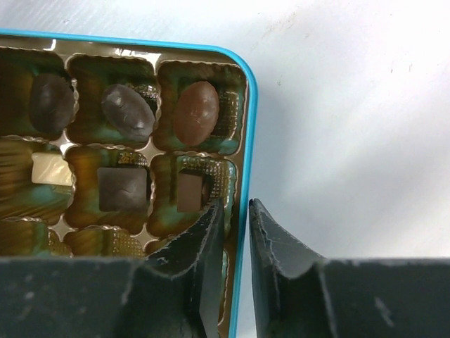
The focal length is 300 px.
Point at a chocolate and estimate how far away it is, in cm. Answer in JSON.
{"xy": [197, 105], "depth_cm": 16.3}
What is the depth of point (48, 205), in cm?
17.8
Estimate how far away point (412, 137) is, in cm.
18.9
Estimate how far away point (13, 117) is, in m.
0.17
